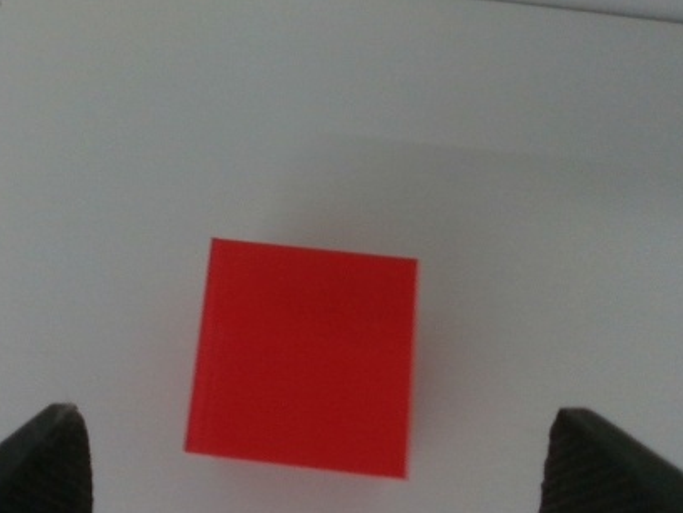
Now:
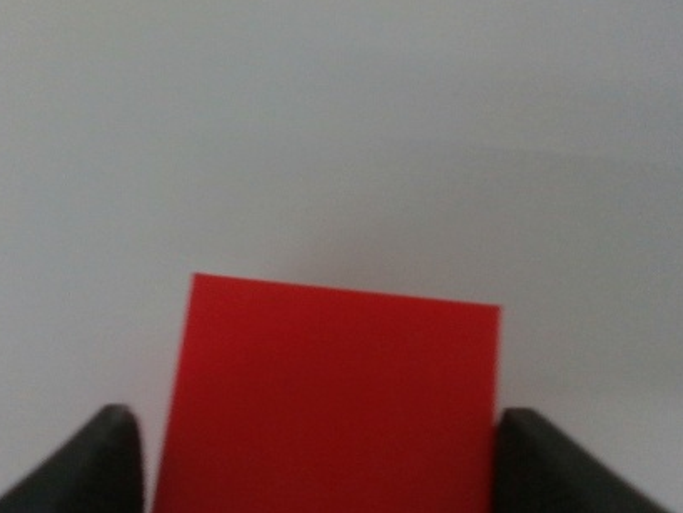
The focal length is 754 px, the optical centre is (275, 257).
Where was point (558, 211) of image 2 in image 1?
[469, 191]
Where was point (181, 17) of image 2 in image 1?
[189, 43]
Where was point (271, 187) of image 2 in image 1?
[258, 173]
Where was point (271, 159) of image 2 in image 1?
[258, 152]
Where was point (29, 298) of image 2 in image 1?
[78, 256]
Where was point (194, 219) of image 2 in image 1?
[200, 197]
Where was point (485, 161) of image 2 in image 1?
[416, 153]
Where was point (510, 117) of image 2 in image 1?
[435, 121]
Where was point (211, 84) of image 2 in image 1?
[212, 95]
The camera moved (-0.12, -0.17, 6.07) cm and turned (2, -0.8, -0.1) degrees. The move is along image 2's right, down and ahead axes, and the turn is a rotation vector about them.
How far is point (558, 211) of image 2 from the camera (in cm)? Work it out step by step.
Same point in image 1: (469, 191)
Lens distortion: small
Corrected for the turn = (469, 191) rotated by (-2, 0.8, 0.1) degrees = (480, 218)
Parallax in x = 480 - 558 = -78 px
Pixels from centre = 480 - 275 = 205 px
Depth = (focal length * move right - pixels from centre * move ahead) / parallax = (754 * (-0.12) - 205 * 6.07) / (-78) = (-90.48 - 1244.35) / (-78) = -1334.83 / (-78) = 17.1 cm
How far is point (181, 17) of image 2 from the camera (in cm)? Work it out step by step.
Same point in image 1: (189, 43)
Lens distortion: small
Corrected for the turn = (189, 43) rotated by (-2, 0.8, 0.1) degrees = (201, 71)
Parallax in y = 71 - 17 = 54 px
Pixels from centre = 71 - 257 = -186 px
Depth = (focal length * move down - pixels from centre * move ahead) / parallax = (754 * (-0.17) - (-186) * 6.07) / 54 = (-128.18 - (-1129.02)) / 54 = 1000.84 / 54 = 18.5 cm
